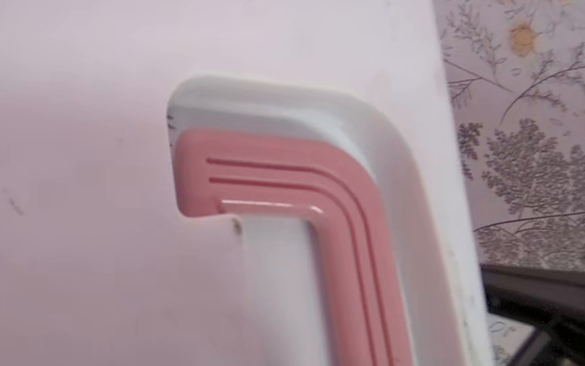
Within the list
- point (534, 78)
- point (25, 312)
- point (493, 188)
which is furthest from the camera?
point (534, 78)

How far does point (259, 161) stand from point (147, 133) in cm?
2.9

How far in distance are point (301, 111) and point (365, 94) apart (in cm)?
1.7

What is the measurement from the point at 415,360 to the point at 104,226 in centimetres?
8.7

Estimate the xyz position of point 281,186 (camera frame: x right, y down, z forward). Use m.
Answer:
(-0.004, 0.001, 0.116)

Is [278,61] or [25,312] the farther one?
[278,61]

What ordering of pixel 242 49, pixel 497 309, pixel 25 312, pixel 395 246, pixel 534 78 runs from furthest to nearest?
pixel 534 78 → pixel 497 309 → pixel 395 246 → pixel 242 49 → pixel 25 312

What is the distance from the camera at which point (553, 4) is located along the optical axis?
0.37 metres

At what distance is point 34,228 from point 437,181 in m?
0.10

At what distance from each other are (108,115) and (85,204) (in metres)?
0.02

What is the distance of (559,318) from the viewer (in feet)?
0.55

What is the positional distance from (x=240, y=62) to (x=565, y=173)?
11.62 inches

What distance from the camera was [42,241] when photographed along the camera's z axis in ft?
0.26

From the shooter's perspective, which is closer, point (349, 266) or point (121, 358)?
point (121, 358)

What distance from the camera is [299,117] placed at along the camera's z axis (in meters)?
0.12

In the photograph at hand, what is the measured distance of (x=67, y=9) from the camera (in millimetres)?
92

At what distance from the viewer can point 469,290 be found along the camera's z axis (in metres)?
0.13

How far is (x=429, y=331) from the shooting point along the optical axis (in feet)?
0.43

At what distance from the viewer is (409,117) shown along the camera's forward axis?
135 mm

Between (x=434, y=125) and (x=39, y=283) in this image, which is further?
(x=434, y=125)

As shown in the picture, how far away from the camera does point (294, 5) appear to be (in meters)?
0.12

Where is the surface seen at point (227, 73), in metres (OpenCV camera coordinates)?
(-0.016, -0.024, 0.110)

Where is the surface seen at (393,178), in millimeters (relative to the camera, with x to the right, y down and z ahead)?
(24, 0, 134)
